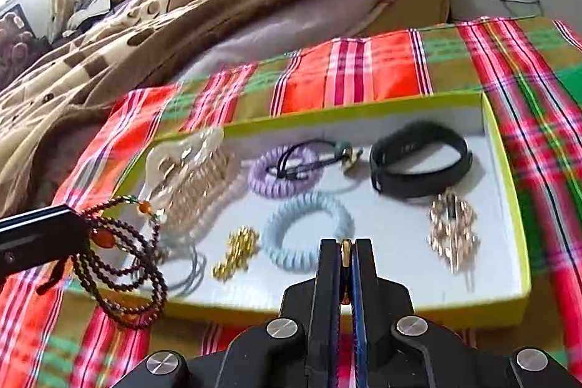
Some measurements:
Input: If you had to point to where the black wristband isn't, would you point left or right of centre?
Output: Left.
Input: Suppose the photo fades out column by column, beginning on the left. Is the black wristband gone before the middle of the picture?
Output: No.
